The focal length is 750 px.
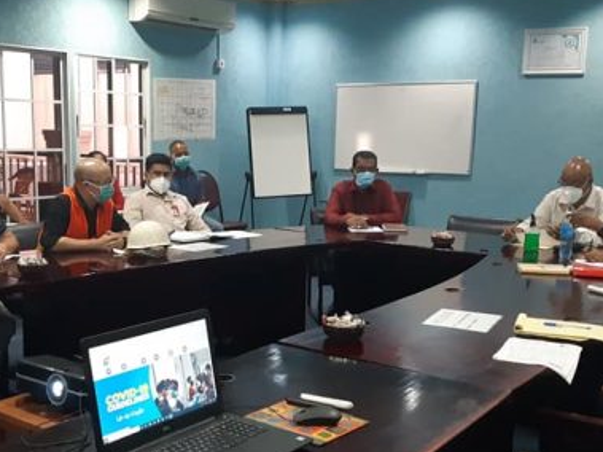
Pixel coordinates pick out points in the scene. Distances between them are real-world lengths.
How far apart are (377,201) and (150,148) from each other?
7.57 feet

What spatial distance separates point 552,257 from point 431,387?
2292mm

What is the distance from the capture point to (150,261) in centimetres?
339

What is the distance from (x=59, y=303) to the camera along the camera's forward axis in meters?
3.30

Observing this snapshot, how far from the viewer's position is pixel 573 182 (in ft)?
14.0

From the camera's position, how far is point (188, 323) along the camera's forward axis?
1547 millimetres

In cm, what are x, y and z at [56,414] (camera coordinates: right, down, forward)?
(-79, 61, 235)

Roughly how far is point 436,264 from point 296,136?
11.3 feet

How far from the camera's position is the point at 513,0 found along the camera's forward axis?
6.52 meters

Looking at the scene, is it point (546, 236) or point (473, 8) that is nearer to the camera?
point (546, 236)

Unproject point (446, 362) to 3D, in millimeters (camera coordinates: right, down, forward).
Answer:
(399, 378, 2094)

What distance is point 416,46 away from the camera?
6.95 meters

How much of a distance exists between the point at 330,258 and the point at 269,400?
318cm

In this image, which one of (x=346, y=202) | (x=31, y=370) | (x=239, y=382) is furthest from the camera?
(x=346, y=202)

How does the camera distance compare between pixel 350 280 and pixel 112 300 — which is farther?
pixel 350 280

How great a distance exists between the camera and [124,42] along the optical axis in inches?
244

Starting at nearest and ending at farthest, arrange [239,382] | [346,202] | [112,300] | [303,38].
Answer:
[239,382]
[112,300]
[346,202]
[303,38]

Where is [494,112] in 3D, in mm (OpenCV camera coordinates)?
(1643, -968, 6674)

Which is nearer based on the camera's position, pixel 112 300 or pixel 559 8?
pixel 112 300

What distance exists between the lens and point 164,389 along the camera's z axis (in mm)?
1462

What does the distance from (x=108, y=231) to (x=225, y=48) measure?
3623 millimetres

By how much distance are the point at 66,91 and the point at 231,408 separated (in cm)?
467

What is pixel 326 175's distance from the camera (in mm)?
7583
